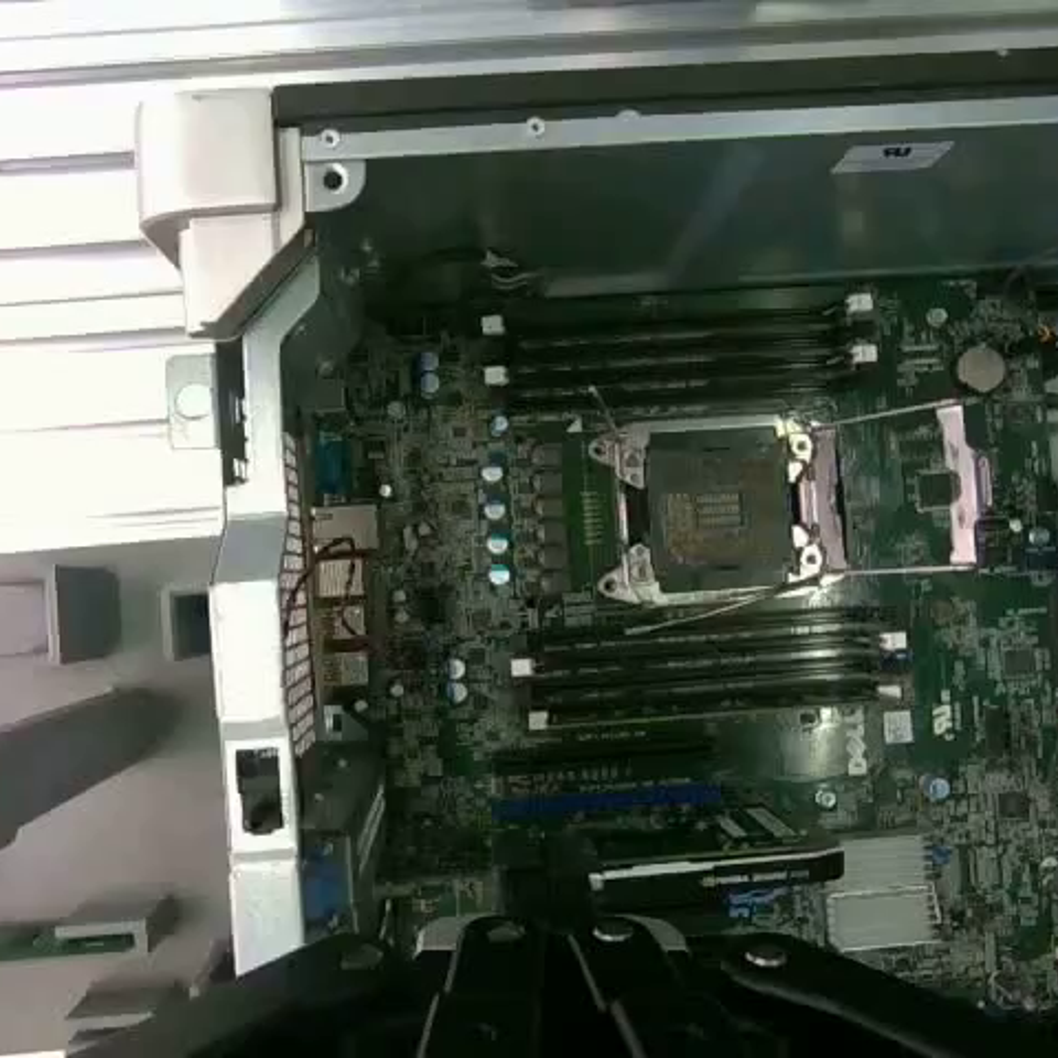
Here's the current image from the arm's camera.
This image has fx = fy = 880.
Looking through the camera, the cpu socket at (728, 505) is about 35.9 cm away.
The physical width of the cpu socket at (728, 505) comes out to 9.0 cm.
